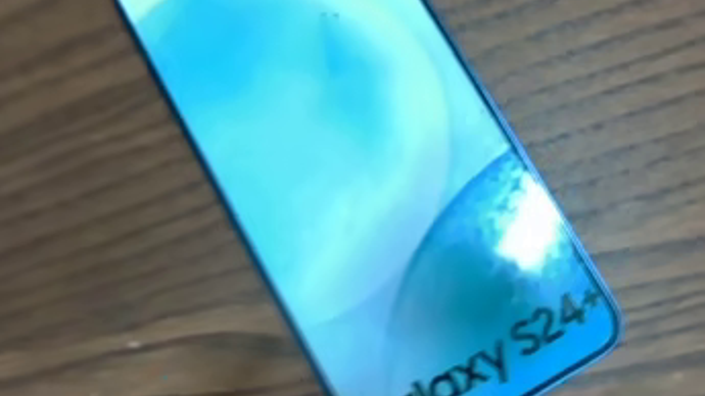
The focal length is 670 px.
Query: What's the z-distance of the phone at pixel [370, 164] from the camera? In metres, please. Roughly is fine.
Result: 0.18
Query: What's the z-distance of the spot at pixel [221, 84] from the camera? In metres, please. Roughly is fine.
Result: 0.19
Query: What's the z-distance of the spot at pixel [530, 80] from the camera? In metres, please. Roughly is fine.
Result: 0.18
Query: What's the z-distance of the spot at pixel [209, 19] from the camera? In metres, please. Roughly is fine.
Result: 0.19
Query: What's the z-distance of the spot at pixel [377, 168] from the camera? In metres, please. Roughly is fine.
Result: 0.18
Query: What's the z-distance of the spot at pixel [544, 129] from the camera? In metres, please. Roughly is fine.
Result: 0.18
